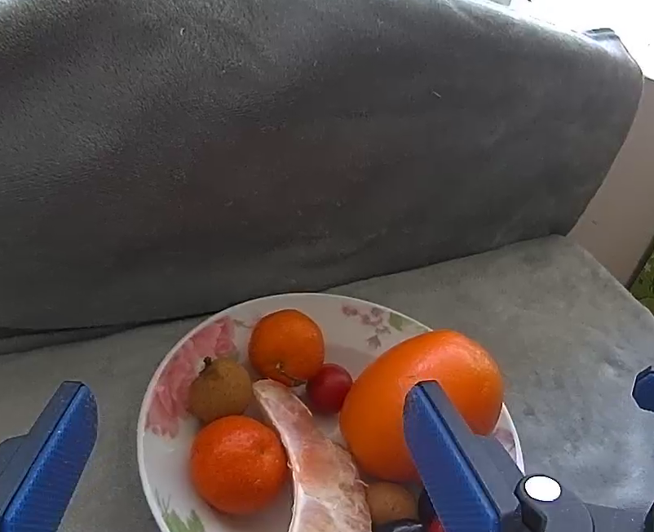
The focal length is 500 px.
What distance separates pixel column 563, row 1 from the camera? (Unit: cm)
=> About 47.4 cm
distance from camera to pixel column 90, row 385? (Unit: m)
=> About 0.228 m
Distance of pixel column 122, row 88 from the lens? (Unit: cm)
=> About 17.1 cm
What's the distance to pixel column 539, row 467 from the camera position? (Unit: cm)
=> About 25.2 cm
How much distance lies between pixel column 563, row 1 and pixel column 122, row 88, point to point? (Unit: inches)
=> About 20.7 in
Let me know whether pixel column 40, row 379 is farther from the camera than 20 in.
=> No
